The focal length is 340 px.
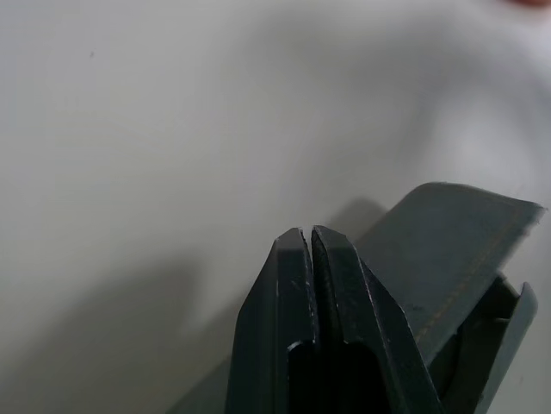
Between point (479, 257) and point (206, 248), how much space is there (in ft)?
0.31

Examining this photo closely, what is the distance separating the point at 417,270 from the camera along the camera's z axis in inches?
4.35

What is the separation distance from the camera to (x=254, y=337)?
0.06 metres

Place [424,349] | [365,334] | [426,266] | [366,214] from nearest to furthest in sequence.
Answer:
1. [365,334]
2. [424,349]
3. [426,266]
4. [366,214]

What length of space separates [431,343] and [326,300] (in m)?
0.04

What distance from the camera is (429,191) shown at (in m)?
0.14

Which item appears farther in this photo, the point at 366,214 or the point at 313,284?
the point at 366,214

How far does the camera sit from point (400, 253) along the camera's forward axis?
12.0 cm

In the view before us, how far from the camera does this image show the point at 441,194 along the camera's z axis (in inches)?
5.56

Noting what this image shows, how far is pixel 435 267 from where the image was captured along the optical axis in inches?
4.32

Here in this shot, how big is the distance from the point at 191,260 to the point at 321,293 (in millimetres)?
67

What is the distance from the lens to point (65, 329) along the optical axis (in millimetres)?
103

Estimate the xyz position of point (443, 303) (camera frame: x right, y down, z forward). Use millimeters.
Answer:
(50, 28, 98)

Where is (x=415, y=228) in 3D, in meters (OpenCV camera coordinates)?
(0.054, 0.007, 0.129)

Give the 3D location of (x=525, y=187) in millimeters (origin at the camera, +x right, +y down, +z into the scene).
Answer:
(161, -14, 213)

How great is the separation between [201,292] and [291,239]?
0.05m

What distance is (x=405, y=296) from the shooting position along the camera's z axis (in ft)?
0.34

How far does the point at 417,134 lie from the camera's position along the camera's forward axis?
0.20 m

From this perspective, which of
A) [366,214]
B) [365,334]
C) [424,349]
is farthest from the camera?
[366,214]

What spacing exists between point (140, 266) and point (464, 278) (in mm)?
107

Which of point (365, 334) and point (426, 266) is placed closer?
point (365, 334)

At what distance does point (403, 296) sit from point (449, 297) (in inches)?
0.53

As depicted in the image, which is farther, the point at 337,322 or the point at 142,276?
the point at 142,276
